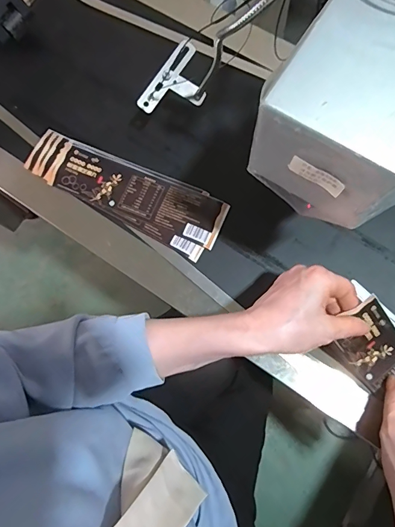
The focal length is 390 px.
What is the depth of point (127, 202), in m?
0.507
